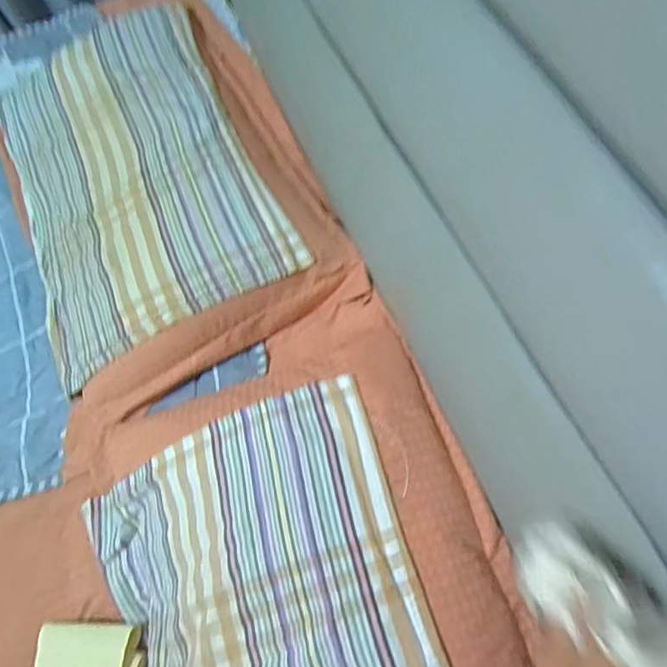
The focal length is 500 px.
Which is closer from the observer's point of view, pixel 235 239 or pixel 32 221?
pixel 235 239

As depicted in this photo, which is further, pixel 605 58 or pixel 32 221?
pixel 32 221

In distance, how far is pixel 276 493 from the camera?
1.887ft

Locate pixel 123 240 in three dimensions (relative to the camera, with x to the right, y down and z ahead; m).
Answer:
(-0.324, -0.145, 0.777)

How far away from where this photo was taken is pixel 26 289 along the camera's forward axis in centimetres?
90.2

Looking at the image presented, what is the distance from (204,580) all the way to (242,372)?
11.42 inches

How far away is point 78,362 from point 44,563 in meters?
0.28

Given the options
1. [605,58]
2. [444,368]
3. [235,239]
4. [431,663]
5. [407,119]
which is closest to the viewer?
[605,58]

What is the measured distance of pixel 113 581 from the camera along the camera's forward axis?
678 mm

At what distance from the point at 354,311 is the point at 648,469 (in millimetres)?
446

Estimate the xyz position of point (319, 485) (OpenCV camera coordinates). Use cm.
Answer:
(-1.5, 17.1, 57.3)

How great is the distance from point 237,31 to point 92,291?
0.66 metres

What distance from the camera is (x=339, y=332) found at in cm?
76.6

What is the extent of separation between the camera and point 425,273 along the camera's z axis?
607mm

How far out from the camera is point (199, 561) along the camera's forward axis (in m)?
0.59

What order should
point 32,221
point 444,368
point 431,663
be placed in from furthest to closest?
1. point 32,221
2. point 444,368
3. point 431,663

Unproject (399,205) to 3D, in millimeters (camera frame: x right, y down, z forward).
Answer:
(80, -155, 599)

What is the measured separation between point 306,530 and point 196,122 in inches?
26.68

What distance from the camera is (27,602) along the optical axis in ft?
2.33

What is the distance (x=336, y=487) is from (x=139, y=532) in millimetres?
294

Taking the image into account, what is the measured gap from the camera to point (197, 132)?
0.84 metres

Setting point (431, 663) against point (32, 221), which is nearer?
point (431, 663)

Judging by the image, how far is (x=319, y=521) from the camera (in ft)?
1.83
